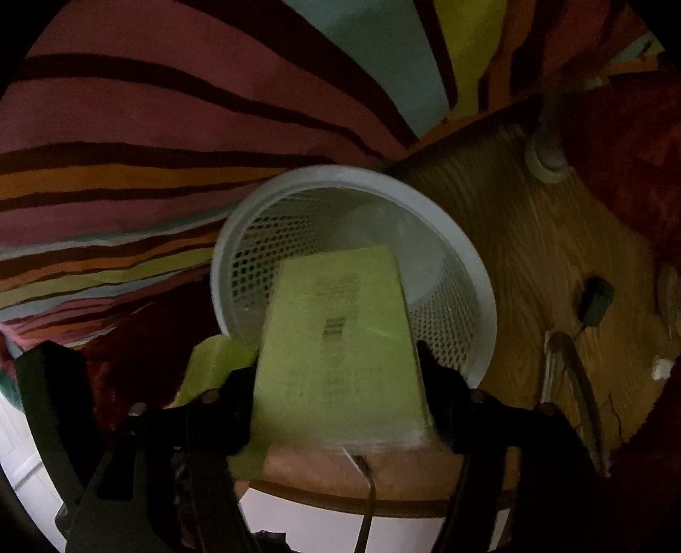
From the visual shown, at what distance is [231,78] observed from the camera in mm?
60

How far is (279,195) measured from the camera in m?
0.175

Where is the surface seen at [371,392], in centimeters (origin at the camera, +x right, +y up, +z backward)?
(0.8, -3.5, -7.6)

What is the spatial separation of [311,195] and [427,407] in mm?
192

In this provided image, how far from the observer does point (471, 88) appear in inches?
4.49

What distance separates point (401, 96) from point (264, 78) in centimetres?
7.6

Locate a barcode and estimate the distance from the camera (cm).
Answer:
(336,332), 9.4 cm

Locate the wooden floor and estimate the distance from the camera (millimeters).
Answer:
[541,255], 307 millimeters

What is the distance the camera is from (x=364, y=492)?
2.066 ft

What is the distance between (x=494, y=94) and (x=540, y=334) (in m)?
0.376

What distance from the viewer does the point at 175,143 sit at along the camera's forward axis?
7.6cm

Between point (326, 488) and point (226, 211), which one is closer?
point (226, 211)

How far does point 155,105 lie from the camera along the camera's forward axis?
5.2cm

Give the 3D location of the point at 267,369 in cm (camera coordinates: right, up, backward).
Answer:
(-2.8, -3.2, -8.7)

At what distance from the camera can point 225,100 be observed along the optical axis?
69 mm

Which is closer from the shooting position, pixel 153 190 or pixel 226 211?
pixel 153 190

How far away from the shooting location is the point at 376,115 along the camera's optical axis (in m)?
0.126

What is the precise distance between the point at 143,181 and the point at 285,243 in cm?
20.1
